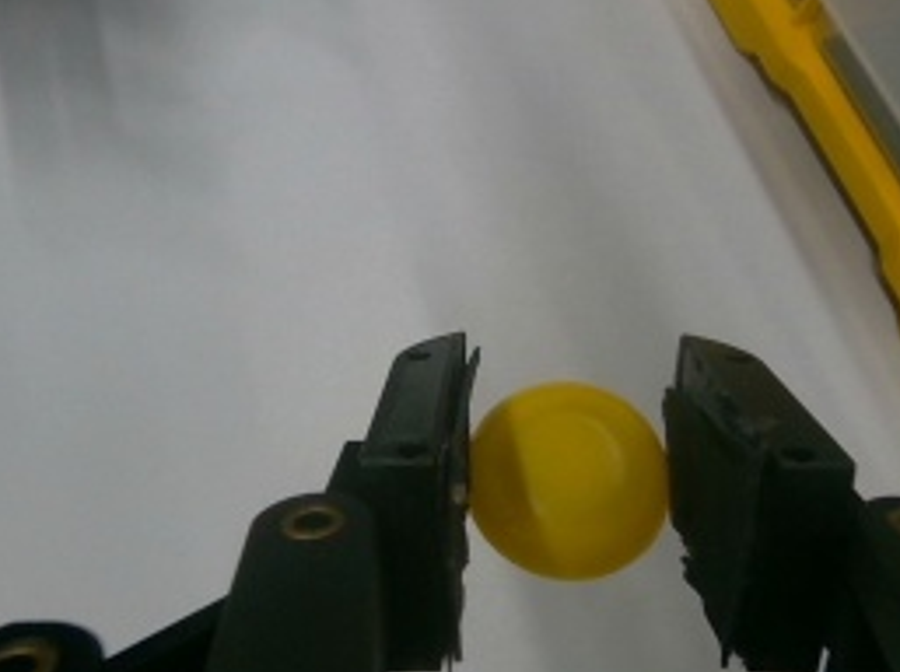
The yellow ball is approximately 2.2 cm in width.
